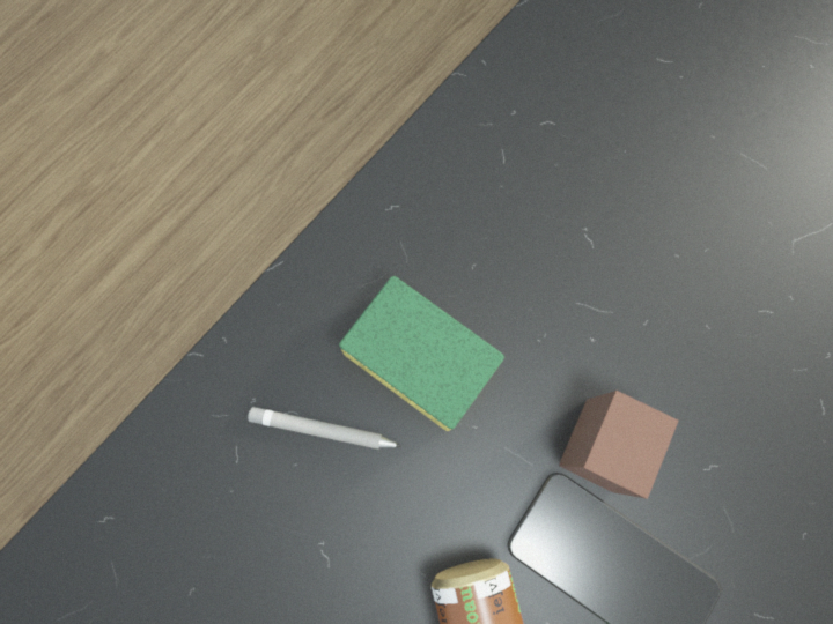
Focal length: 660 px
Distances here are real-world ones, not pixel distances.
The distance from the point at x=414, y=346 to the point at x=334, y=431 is 9 centimeters.
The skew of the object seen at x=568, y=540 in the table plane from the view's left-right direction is 34°.
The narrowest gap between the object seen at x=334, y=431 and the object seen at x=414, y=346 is 3 centimeters.
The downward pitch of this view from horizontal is 78°.
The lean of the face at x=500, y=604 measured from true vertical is 60°.
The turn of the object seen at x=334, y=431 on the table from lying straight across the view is 12°.
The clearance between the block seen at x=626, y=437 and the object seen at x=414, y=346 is 7 centimeters.
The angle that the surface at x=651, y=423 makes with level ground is 0°.
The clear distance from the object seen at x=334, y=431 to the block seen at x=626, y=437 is 12 centimeters.
